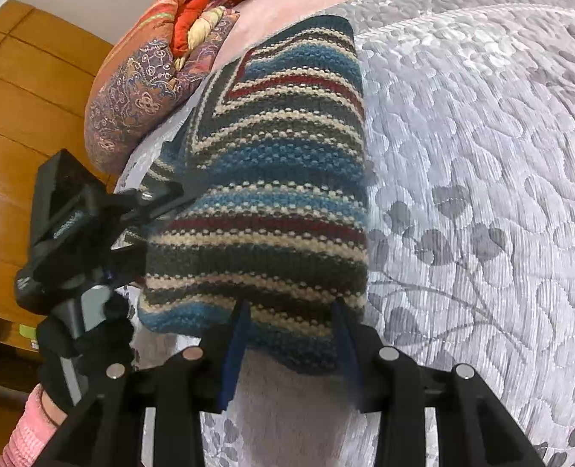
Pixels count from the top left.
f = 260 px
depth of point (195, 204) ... 0.153 metres
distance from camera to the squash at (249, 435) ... no squash in this image
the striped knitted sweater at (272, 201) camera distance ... 0.138 metres
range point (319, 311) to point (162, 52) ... 0.591 metres
